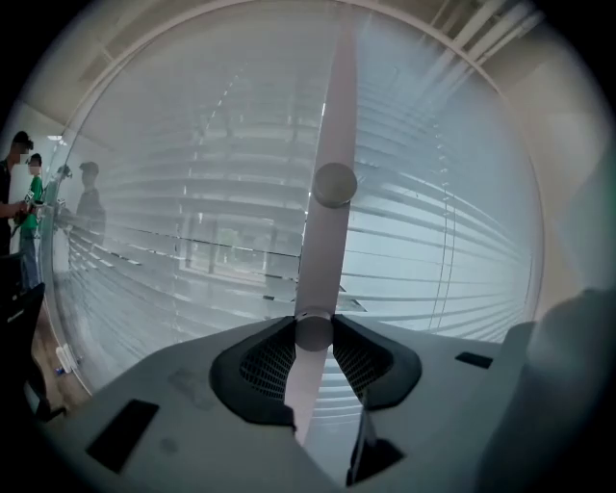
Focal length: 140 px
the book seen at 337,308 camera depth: Not in frame
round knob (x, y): 334,184
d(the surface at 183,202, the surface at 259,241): 11.2 cm
